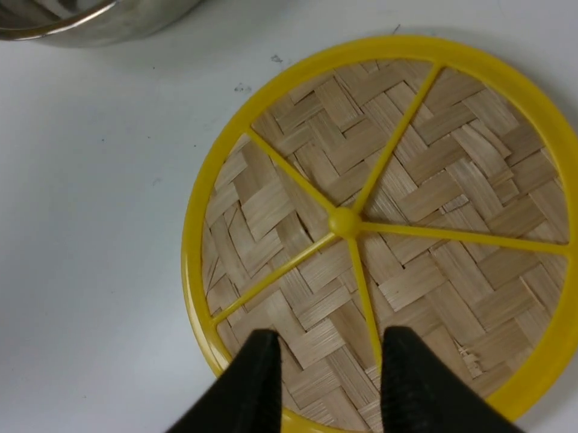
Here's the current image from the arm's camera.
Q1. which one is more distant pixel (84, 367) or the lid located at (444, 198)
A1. pixel (84, 367)

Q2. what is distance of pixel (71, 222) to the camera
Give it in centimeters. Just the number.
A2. 38.6

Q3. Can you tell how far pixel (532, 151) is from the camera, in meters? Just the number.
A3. 0.262

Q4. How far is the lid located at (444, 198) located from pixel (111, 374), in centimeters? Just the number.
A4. 23.3

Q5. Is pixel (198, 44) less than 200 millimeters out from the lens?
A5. no

